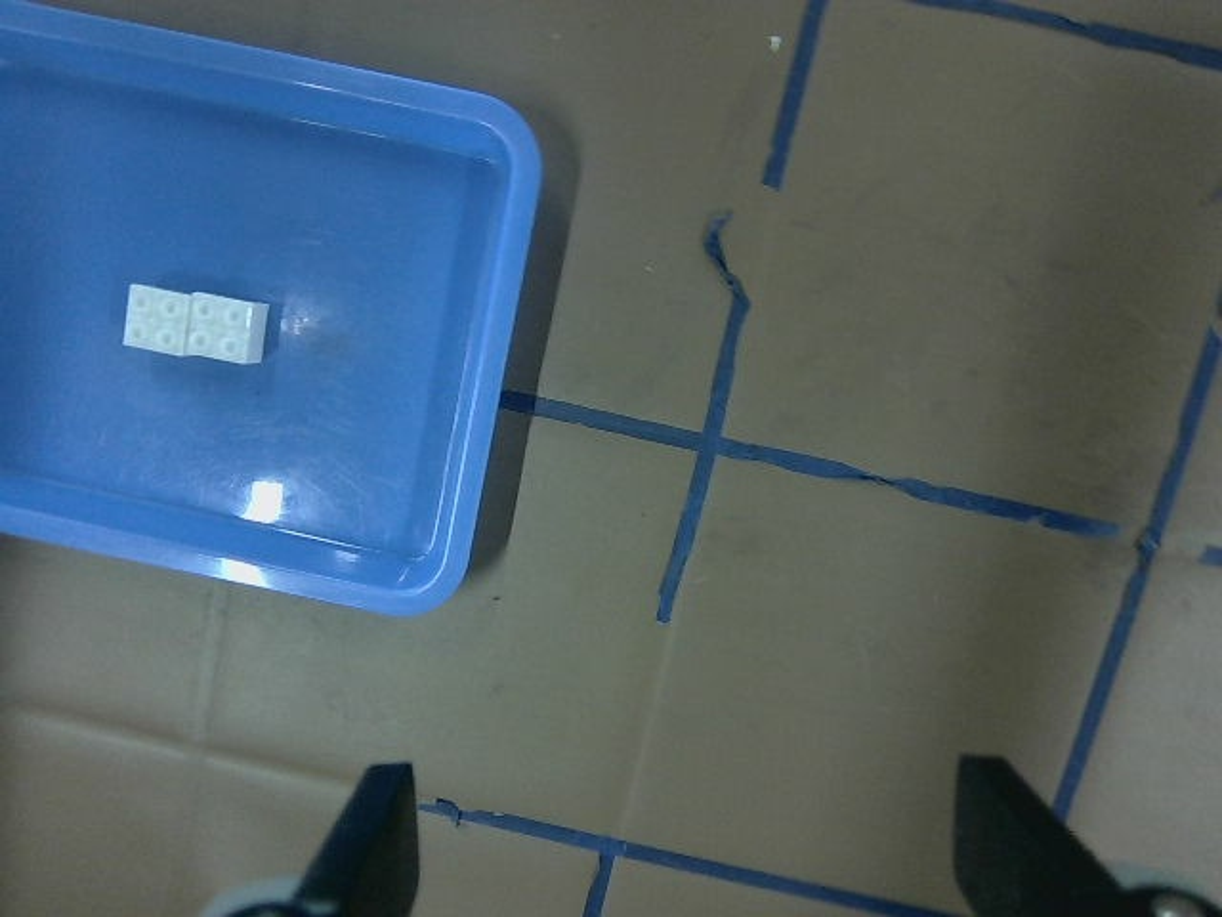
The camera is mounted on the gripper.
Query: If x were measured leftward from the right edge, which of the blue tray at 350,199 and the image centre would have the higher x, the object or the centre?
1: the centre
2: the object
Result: 2: the object
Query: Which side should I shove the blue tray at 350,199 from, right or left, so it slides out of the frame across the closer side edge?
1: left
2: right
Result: 2: right
